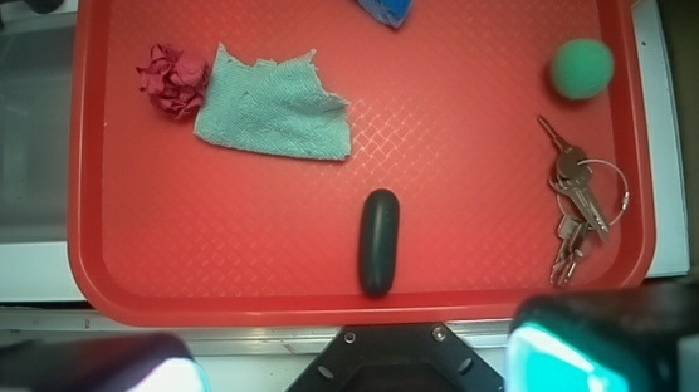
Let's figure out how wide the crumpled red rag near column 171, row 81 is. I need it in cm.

Maybe 4.8 cm.

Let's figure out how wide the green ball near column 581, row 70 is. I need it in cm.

Maybe 4.5 cm.

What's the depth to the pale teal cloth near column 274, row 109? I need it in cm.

Close to 30.4 cm.

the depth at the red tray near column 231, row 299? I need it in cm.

About 30.1 cm.

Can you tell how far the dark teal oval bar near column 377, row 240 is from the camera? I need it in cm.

The depth is 28.7 cm.

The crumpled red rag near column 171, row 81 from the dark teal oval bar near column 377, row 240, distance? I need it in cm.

About 19.0 cm, straight-line.

